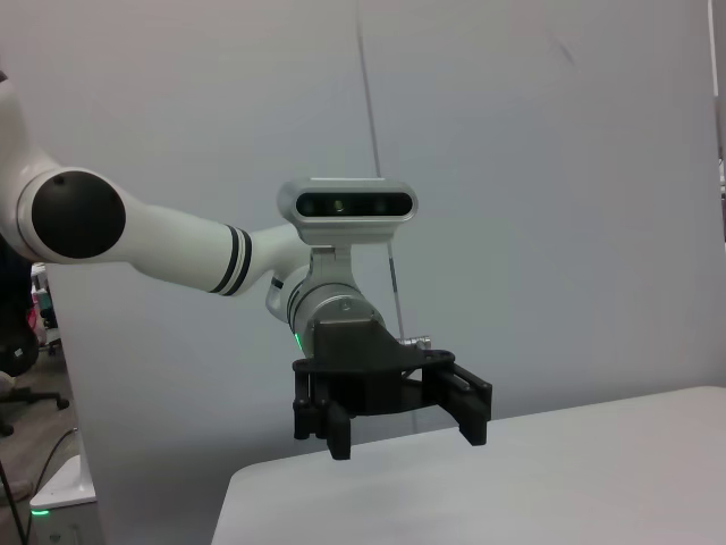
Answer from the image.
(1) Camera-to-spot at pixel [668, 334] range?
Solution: It's 89.0 centimeters away.
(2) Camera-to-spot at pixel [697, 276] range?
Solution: It's 88.1 centimeters away.
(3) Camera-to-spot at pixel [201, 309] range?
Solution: It's 84.9 centimeters away.
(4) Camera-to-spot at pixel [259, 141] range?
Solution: It's 84.2 centimeters away.
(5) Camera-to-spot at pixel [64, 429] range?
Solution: It's 345.7 centimeters away.
